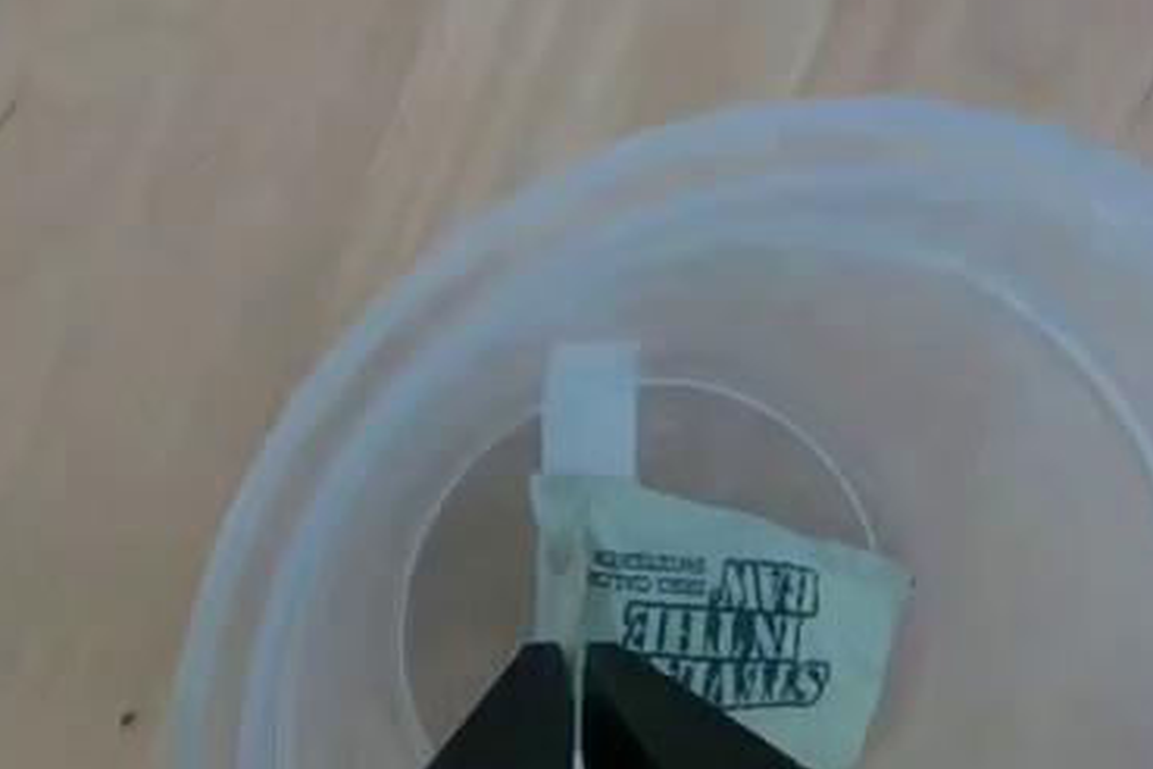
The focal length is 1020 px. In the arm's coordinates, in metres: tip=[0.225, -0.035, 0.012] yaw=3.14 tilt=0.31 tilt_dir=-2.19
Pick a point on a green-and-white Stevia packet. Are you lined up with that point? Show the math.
Green-and-white Stevia packet: at (723, 614)
Going straight down, the gripper lands at: (521, 630)
Offset right in the image ≈ 0.025 m
Offset up in the image ≈ 0.003 m
Image right, in the arm's axes = (cos(yaw), sin(yaw)) = (cos(3.14), sin(3.14)) = (-1.000, 0.002)
Image up, in the arm's axes = (-sin(yaw), cos(yaw)) = (-0.002, -1.000)
Move = offset right × image right + offset up × image up = 0.025 × (-1.000, 0.002) + 0.003 × (-0.002, -1.000) = (-0.025, -0.003) m
Target = tip + move = (0.225, -0.035) + (-0.025, -0.003) = (0.200, -0.038) m
Distance to move = √((-0.025)² + (-0.003)²) = 0.025 m
Lined up (within 0.02 m)? 0.025 ≥ 0.02, so no
